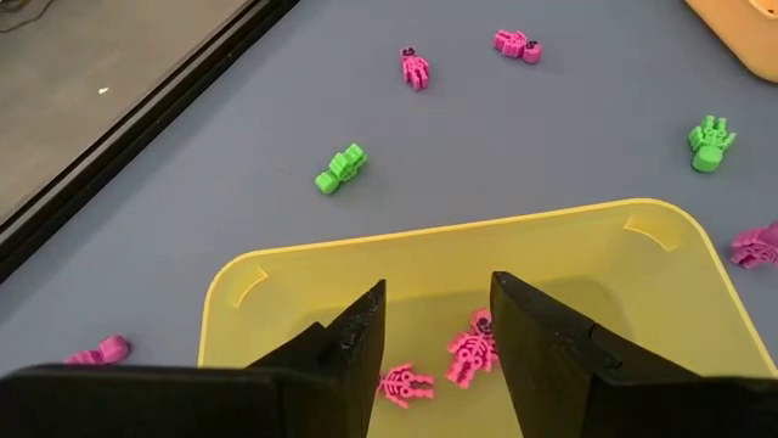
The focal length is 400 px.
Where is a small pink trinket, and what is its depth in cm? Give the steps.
Location: (401, 383)
Endpoints: (385, 394), (429, 376)
Span in pixels = sqrt((429 - 385)^2 + (394 - 376)^2) = 48 px
Actual span: about 2.1 cm
Distance from the camera = focal length * actual span / span in pixels = 400 * 2.1 / 48 = 17.5 cm
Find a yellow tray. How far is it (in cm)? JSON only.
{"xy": [620, 256], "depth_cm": 17.3}
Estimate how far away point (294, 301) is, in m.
0.194
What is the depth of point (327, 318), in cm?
20.5
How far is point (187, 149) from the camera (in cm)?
27.7
